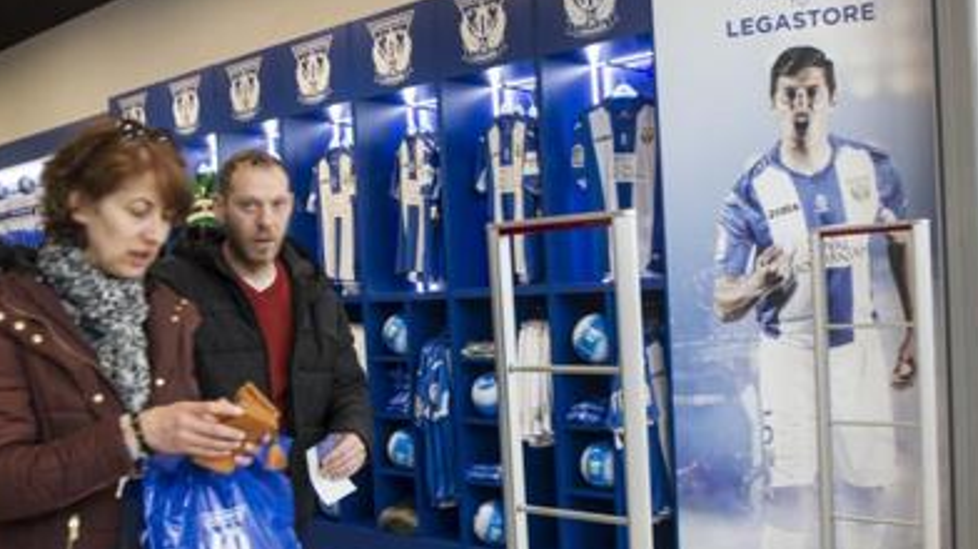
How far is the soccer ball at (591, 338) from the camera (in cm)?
436.3
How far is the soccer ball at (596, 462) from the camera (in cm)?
433.6
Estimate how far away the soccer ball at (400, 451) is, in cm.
516.0
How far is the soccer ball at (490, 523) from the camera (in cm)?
469.5
